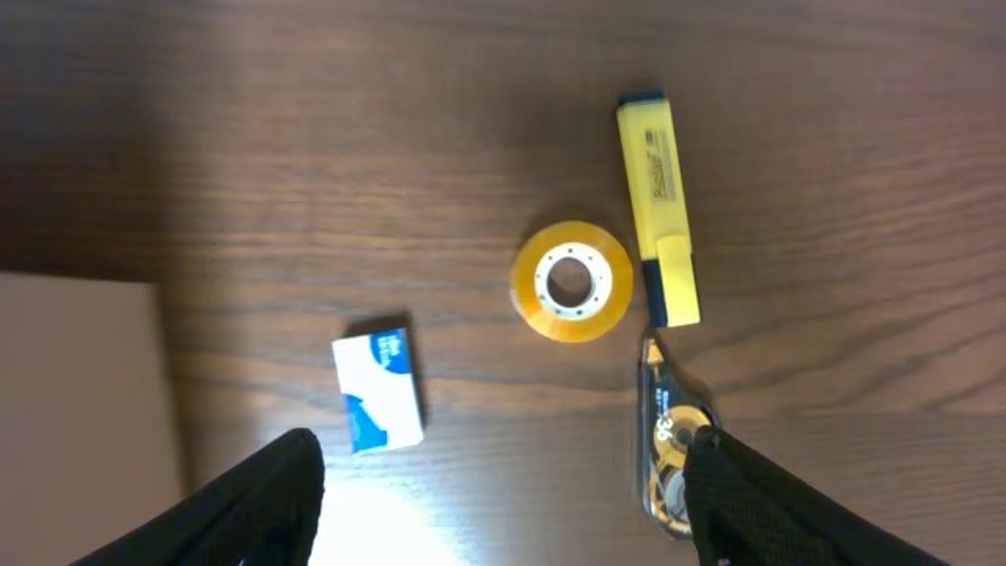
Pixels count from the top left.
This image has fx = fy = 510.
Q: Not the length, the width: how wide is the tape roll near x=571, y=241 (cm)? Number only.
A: 5.6
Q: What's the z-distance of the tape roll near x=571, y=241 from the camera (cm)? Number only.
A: 23.5
